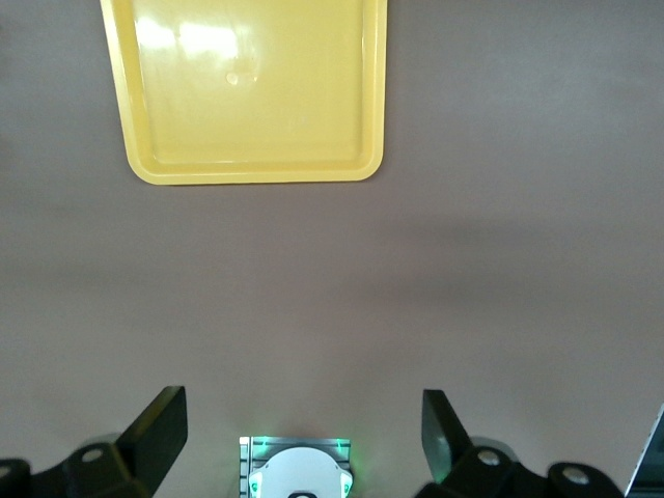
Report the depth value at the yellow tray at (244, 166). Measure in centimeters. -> 54.9
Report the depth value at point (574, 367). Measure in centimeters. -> 69.5
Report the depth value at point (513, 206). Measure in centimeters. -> 59.3
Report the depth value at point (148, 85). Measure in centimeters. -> 51.2
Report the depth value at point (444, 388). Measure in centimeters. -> 69.3
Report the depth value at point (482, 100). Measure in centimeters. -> 54.2
